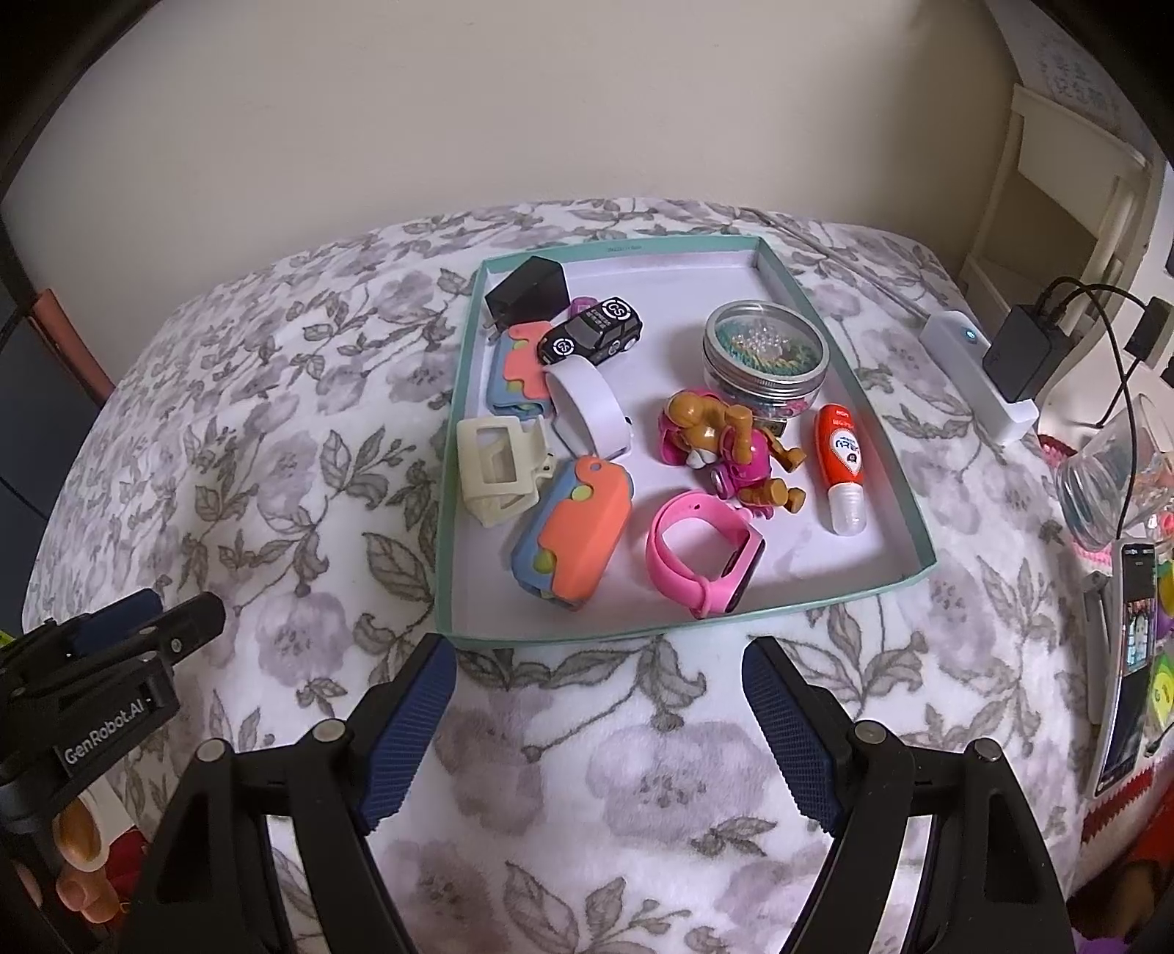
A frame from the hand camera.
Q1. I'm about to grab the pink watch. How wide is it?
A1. 4.6 cm

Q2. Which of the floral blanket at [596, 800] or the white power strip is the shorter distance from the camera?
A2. The floral blanket

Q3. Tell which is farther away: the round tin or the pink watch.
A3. The round tin

